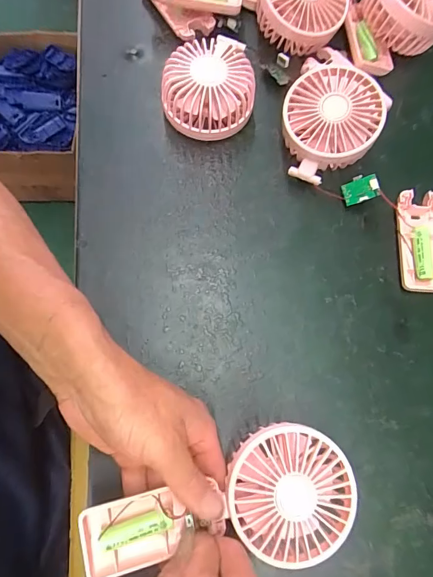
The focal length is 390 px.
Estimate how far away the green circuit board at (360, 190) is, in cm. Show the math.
Edge pixels: (342, 196), (378, 182)
Real size ≈ 3.6 cm
Size in pixels = √((378 - 342)² + (196 - 182)²) = 39 px
Distance from the camera = focal length × real size / size in pixels = 390 × 3.6 / 39 = 36.0 cm
